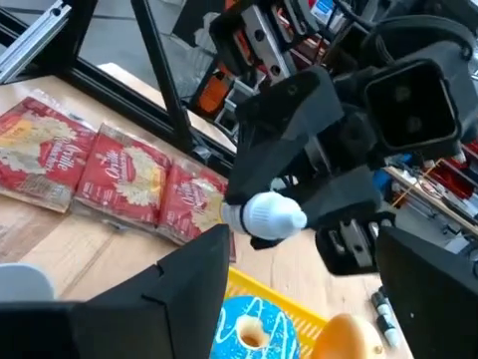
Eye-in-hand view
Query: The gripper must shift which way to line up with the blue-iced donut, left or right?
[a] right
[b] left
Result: [b] left
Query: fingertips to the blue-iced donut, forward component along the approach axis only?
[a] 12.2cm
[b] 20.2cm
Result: [a] 12.2cm
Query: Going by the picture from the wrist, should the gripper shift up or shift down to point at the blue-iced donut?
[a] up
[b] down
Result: [b] down
